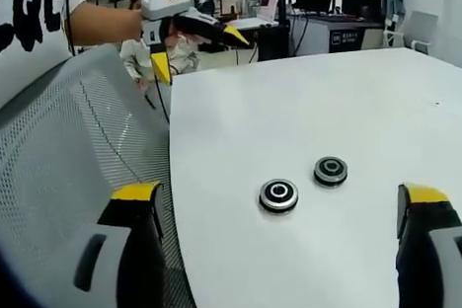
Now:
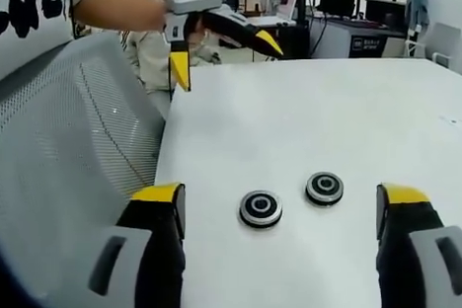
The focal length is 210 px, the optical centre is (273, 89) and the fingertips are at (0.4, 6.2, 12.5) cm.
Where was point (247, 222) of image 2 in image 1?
[267, 208]
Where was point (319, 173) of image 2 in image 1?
[324, 157]
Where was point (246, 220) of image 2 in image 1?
[266, 206]
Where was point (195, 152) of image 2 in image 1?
[195, 151]
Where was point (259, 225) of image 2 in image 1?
[278, 209]
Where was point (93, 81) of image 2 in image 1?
[95, 97]
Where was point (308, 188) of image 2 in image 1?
[316, 171]
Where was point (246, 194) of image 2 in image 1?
[265, 183]
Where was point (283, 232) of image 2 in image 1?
[300, 214]
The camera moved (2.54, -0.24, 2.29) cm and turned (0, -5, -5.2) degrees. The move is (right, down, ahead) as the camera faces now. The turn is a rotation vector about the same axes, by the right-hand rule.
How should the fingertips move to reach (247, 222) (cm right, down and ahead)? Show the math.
Match in image 1: (267, 208)
Lens distortion: too large to triangulate
Estimated depth ≈ 17.7 cm
Right of the camera ≈ -2.6 cm
Down from the camera ≈ 13.2 cm
From the fingertips = (right, down, depth) - fingertips = (-2.6, 13.2, 17.7) - (0.4, 6.2, 12.5) = (-3.0, 7.0, 5.2) cm
Is that point where the fingertips would close? no
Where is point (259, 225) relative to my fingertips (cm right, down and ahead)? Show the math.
Match in image 1: (278, 209)
Lens distortion: too large to triangulate
Estimated depth ≈ 17.1 cm
Right of the camera ≈ -1.4 cm
Down from the camera ≈ 13.0 cm
From the fingertips = (right, down, depth) - fingertips = (-1.4, 13.0, 17.1) - (0.4, 6.2, 12.5) = (-1.8, 6.8, 4.6) cm
Is that point where the fingertips would close? no
